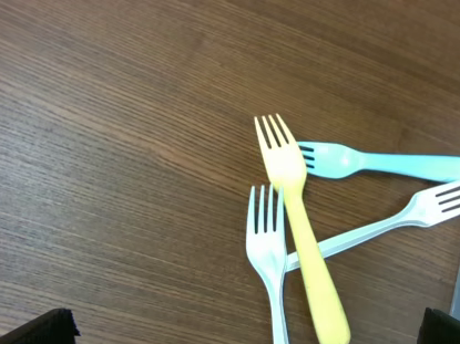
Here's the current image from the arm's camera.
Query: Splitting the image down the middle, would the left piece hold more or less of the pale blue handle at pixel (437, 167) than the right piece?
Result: less
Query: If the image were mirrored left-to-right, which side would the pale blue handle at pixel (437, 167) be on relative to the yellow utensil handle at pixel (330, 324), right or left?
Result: left
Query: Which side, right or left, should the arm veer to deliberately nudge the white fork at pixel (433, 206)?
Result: right
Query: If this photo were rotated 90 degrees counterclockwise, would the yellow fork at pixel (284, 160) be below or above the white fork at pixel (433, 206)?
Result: below
